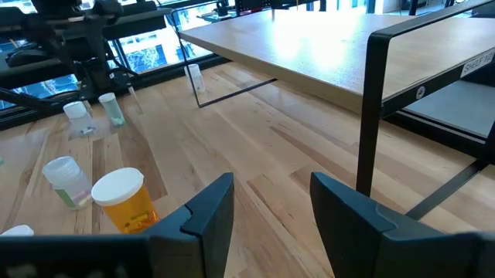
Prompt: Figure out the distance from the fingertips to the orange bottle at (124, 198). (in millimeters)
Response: 172mm

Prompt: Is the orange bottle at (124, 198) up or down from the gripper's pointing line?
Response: down

